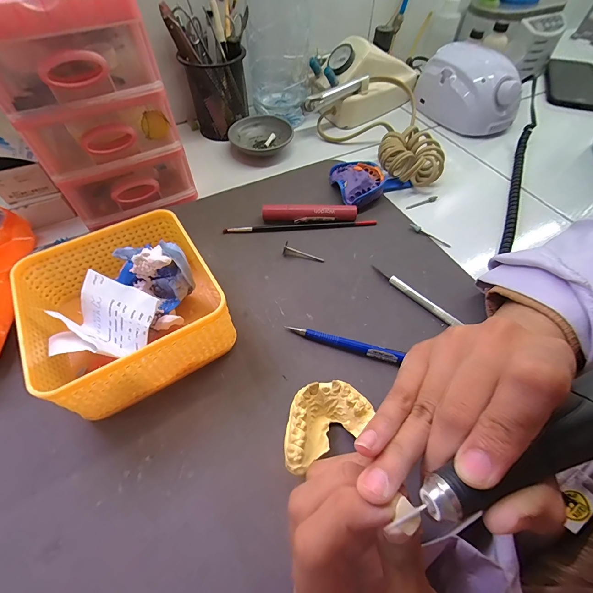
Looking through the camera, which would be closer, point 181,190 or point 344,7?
point 181,190

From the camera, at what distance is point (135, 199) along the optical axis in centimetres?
34.9

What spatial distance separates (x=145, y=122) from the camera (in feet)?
1.002

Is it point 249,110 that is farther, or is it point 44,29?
point 249,110

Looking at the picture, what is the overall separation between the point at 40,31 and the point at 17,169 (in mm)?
149

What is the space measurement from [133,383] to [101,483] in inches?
2.73

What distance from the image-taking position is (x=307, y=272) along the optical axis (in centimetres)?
32.1

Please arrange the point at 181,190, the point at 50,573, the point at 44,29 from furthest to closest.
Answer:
1. the point at 181,190
2. the point at 44,29
3. the point at 50,573

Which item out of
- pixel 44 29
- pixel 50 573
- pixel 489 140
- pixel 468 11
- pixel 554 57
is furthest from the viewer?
pixel 554 57

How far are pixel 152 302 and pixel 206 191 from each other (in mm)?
210

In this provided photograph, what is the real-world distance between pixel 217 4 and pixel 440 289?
1.370 feet

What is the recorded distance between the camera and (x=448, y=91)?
46.0 cm

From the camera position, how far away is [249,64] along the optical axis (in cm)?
42.7

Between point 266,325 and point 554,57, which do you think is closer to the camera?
point 266,325

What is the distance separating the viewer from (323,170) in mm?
427

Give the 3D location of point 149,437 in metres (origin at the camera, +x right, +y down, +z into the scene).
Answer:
(-0.109, 0.105, 0.231)

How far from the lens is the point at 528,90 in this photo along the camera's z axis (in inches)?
19.40

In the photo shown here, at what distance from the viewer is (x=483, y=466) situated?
107 mm

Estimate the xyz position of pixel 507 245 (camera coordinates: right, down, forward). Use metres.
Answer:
(0.224, -0.054, 0.330)

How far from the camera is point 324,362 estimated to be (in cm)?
26.4

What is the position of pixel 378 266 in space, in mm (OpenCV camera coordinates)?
(85, -31, 321)

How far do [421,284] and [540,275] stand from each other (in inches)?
3.77

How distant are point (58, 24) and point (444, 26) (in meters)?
0.627
